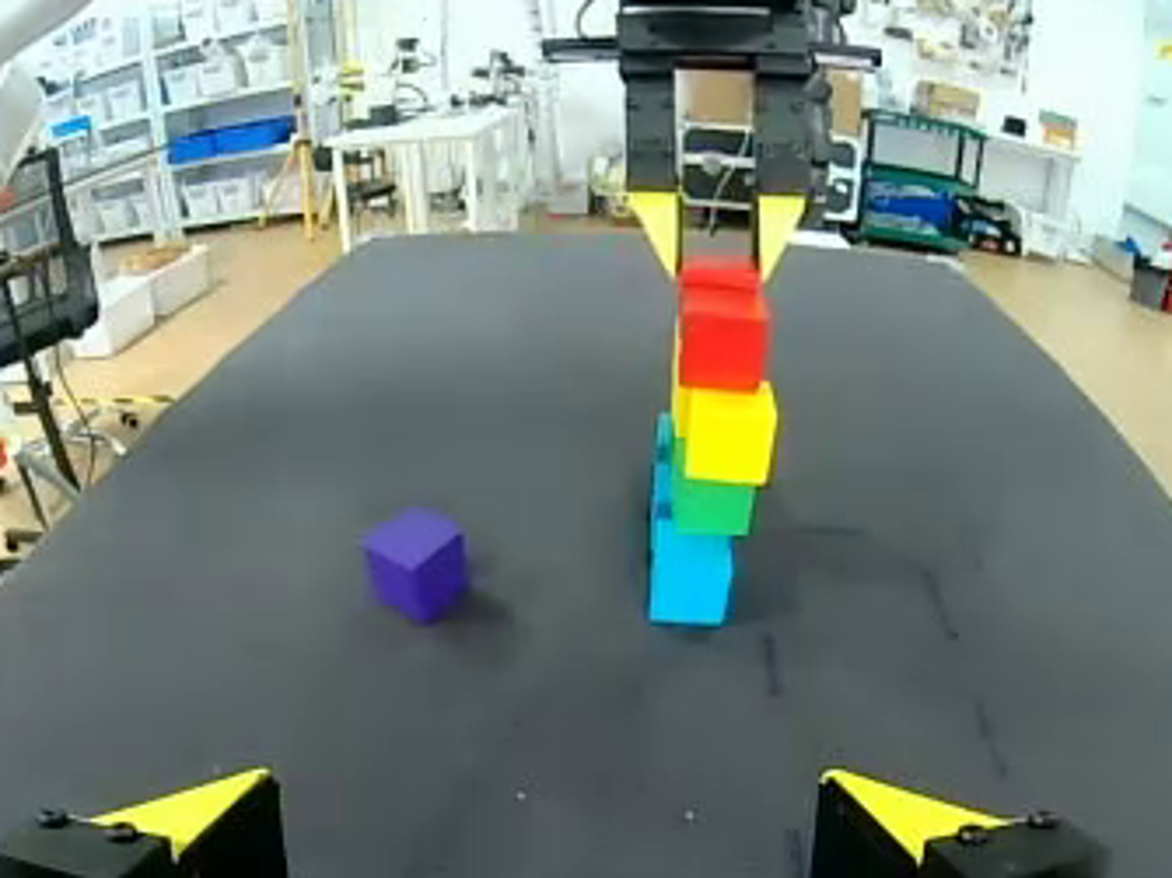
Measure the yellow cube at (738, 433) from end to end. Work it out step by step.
Real size ~ 3.4 cm
Edge pixels: (680, 433), (774, 433)
Apparent size = 774 - 680 = 94 px
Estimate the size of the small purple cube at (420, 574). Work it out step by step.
Real size ~ 4.6 cm
Edge pixels: (407, 511), (431, 620)
Apparent size = sqrt((431 - 407)**2 + (620 - 511)**2) = 112 px
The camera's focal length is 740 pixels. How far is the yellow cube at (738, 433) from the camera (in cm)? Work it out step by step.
Distance from the camera = focal length * real size / apparent size = 740 * 3.4 / 94 = 26.8 cm
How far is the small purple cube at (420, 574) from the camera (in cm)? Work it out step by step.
Distance from the camera = focal length * real size / apparent size = 740 * 4.6 / 112 = 30.4 cm
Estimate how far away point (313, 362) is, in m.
0.512
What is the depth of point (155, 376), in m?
2.372
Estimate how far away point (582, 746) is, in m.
0.246
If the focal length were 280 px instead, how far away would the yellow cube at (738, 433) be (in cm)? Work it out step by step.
Distance from the camera = focal length * real size / apparent size = 280 * 3.4 / 94 = 10.1 cm
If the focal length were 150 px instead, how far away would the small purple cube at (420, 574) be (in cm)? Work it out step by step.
Distance from the camera = focal length * real size / apparent size = 150 * 4.6 / 112 = 6.2 cm
